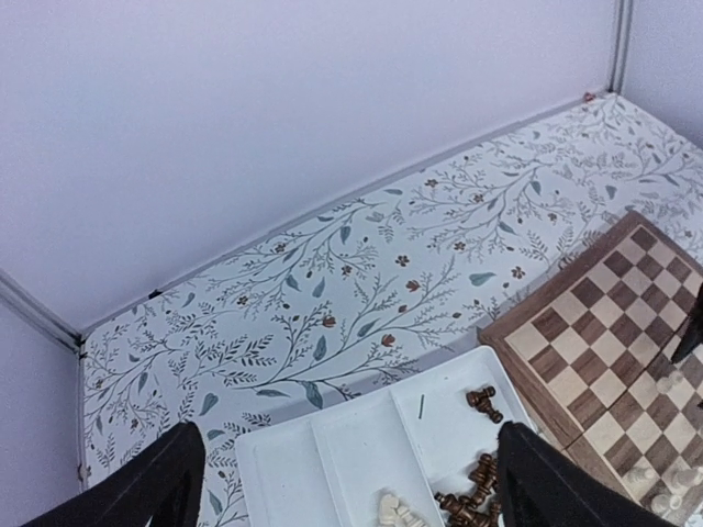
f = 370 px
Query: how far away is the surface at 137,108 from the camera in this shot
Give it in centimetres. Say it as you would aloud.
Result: Thirty-seven centimetres.
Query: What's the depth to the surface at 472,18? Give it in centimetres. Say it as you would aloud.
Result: Forty-four centimetres.
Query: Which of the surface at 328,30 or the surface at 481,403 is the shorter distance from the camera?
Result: The surface at 481,403.
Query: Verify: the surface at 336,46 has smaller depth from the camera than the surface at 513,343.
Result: No.
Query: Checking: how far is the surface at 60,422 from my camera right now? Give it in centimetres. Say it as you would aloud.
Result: Forty-one centimetres.
